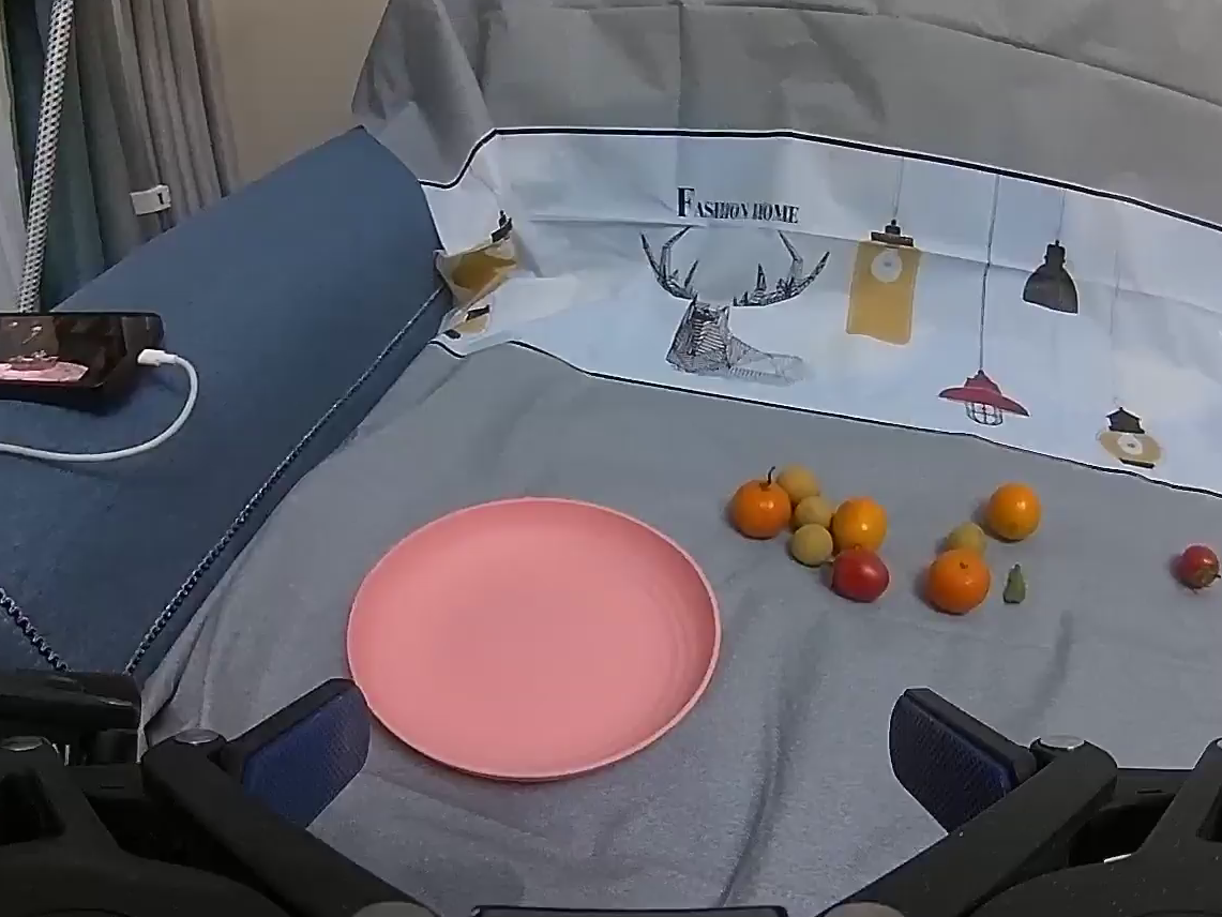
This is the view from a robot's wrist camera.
**Which way do you tap the phone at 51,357, right or left in this view, to open the gap between it and the red tomato at 861,575?
[A] left [B] right**
A

**If paint floods the photo upward from the bottom, does the red tomato at 861,575 stay clear of it longer than the phone?
[A] yes [B] no**
B

**Stitching this image onto the right end of a panorama, would the phone sit nearer the stitch line than the far edge?
[A] no [B] yes**
B

**Which of the phone or the red tomato at 861,575 has the larger y coordinate if y increases upward in the image?
[A] the red tomato [B] the phone**
B

